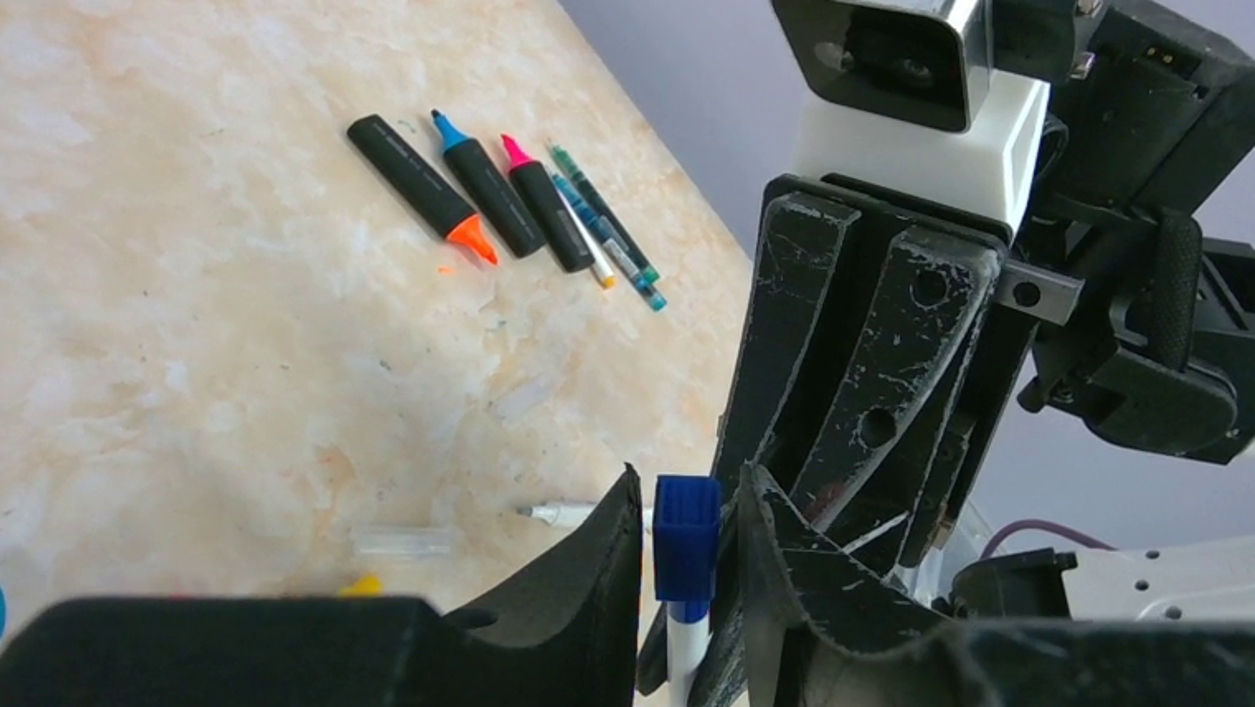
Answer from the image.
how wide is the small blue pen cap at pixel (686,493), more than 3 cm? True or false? False
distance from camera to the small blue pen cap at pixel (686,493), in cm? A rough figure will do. The small blue pen cap at pixel (686,493) sits about 14 cm away.
